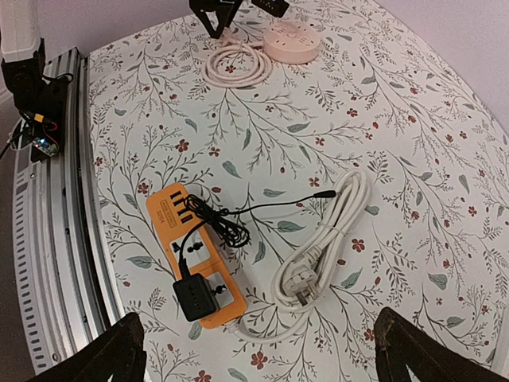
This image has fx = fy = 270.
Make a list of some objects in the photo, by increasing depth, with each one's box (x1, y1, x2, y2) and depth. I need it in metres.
black power adapter: [173, 272, 220, 322]; 0.197 m
white coiled power cord: [225, 170, 369, 345]; 0.235 m
orange power strip: [146, 183, 247, 329]; 0.276 m
white coiled power cord: [202, 29, 273, 88]; 0.407 m

